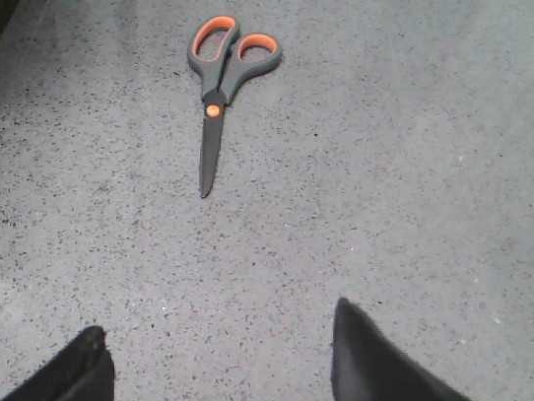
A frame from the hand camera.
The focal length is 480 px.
The scissors at (224, 73) lies roughly 32.6 cm from the fingertips.
